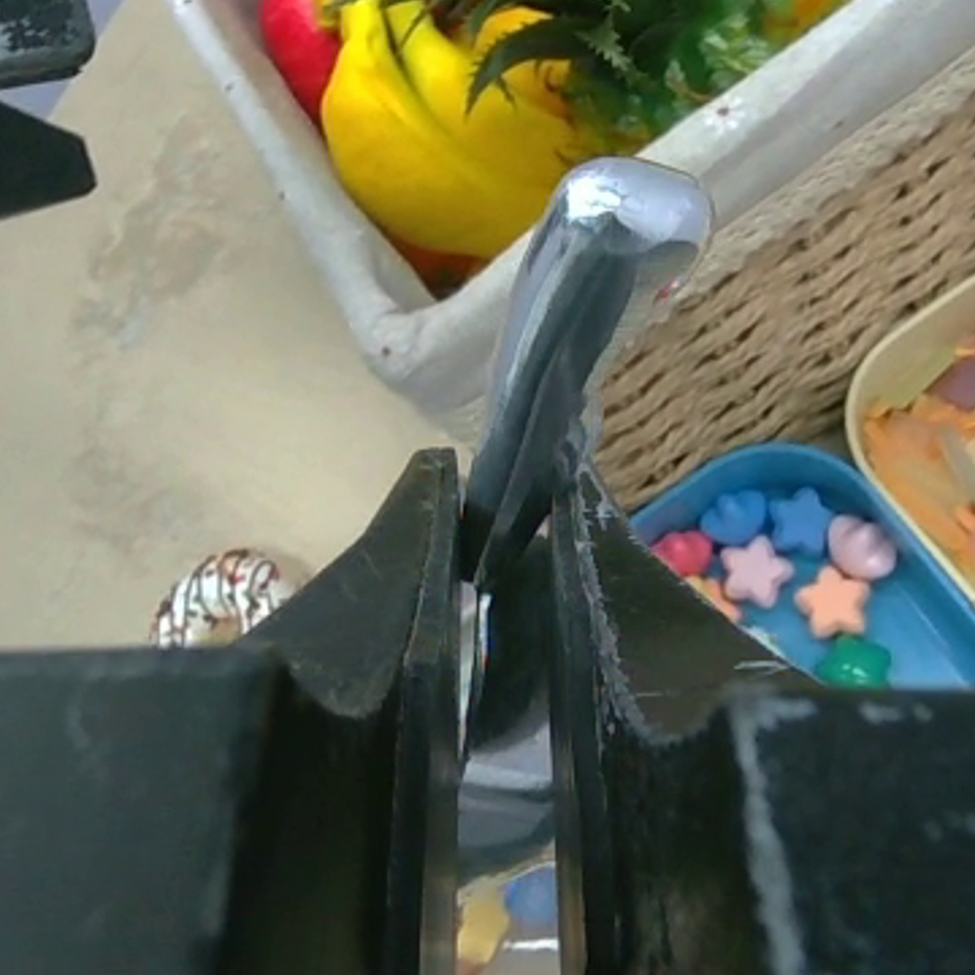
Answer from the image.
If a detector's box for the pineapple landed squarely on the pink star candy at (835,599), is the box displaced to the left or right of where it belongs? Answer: Right
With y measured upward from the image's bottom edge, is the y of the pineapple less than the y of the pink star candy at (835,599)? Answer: No
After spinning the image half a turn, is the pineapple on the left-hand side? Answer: Yes
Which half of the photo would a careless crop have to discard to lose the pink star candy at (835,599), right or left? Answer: Right
